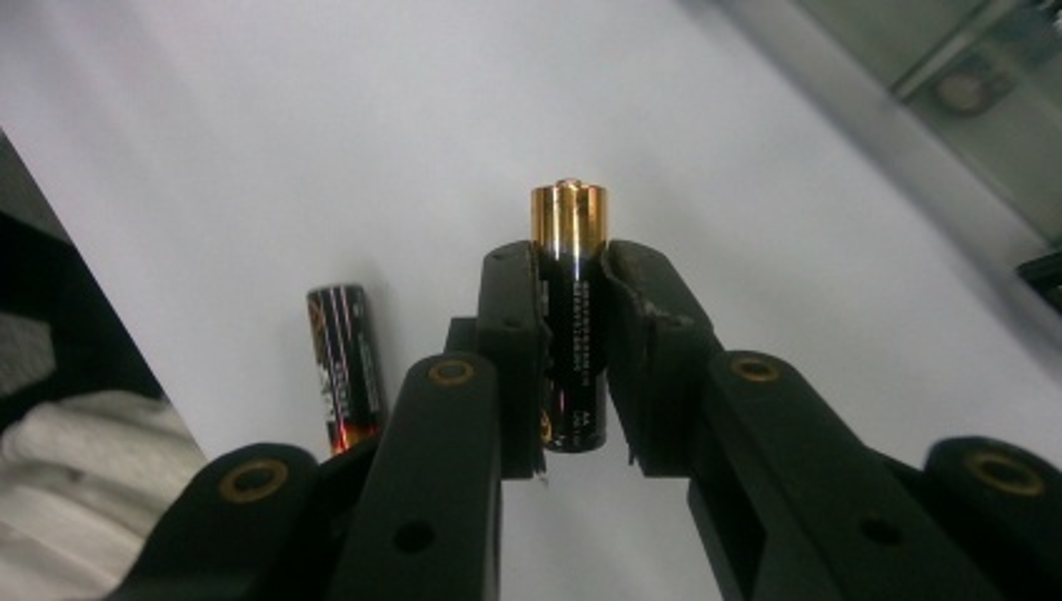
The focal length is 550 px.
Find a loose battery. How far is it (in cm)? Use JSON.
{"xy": [341, 366], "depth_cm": 13.1}
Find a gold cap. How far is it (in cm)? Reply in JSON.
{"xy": [569, 219], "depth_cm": 9.3}
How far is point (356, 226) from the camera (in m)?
0.15
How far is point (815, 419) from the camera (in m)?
0.07
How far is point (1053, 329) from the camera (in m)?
0.12
